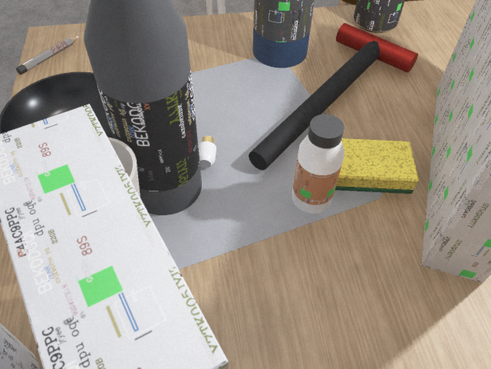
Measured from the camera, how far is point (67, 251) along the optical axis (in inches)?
7.95

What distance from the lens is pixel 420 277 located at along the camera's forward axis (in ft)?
1.390

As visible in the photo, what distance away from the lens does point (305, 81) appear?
0.597 metres

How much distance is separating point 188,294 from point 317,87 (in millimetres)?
451

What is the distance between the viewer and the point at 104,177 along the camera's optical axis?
0.228 meters

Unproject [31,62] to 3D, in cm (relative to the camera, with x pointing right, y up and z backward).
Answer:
(-28.1, 16.0, -59.9)

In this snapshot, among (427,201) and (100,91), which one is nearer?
(100,91)

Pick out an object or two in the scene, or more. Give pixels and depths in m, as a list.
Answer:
- hammer (332, 89): 0.550 m
- sponge (377, 167): 0.475 m

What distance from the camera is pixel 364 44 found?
0.617 metres

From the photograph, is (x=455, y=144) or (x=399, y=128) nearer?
(x=455, y=144)

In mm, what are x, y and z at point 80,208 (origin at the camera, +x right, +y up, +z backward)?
(-78, -12, -216)

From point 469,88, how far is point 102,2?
1.079 feet

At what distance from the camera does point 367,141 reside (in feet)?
1.633

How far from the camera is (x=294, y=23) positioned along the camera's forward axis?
562 mm

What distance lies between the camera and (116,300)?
188 mm

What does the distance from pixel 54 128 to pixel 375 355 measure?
30.3 cm

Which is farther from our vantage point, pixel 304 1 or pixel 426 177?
pixel 304 1

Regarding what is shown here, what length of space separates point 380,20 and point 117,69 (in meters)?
0.458
